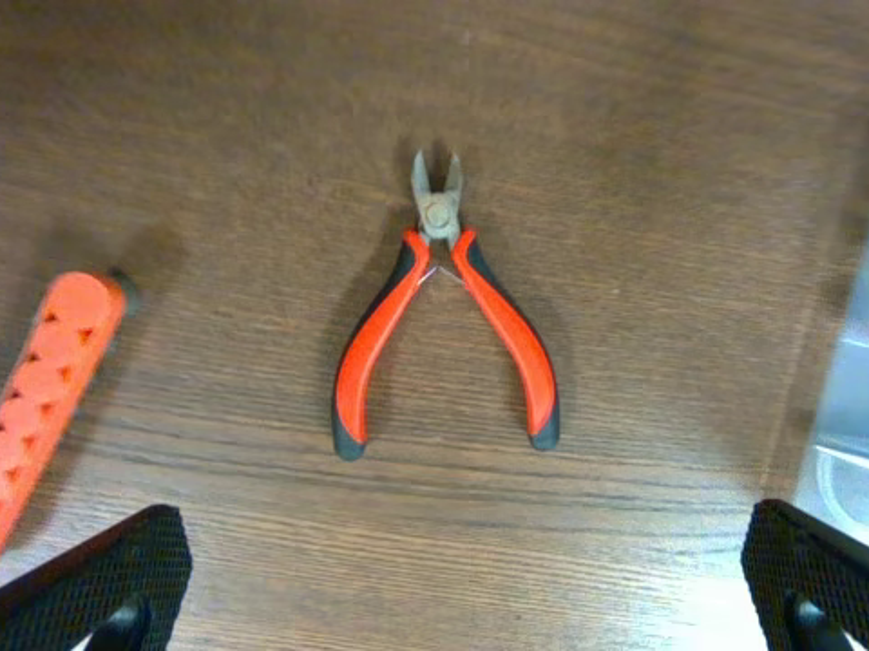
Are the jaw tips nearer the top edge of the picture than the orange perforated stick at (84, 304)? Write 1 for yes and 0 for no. 0
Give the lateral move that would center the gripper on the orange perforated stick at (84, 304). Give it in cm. left: 12.3 centimeters
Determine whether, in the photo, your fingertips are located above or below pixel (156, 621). above
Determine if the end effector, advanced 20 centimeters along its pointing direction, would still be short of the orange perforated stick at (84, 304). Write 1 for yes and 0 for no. 0
